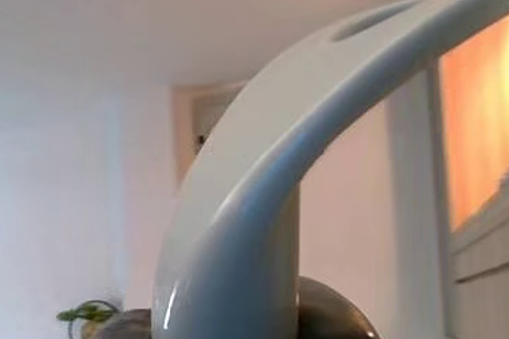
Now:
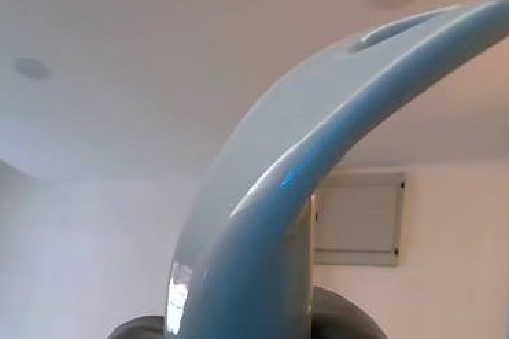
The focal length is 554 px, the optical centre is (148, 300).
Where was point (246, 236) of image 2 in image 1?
moved
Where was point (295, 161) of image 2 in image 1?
moved
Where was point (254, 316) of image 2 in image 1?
moved
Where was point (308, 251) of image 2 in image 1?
on the gripper
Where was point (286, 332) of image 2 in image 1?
on the gripper
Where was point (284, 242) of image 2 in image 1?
on the gripper
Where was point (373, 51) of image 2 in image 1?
on the gripper
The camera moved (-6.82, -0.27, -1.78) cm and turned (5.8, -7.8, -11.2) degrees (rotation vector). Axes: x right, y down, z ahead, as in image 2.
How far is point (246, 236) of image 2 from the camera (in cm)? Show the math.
Same point in image 1: it moved, so can't triangulate
Depth: about 6.6 cm
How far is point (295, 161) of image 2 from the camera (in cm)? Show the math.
Same point in image 1: it moved, so can't triangulate
Depth: about 6.4 cm
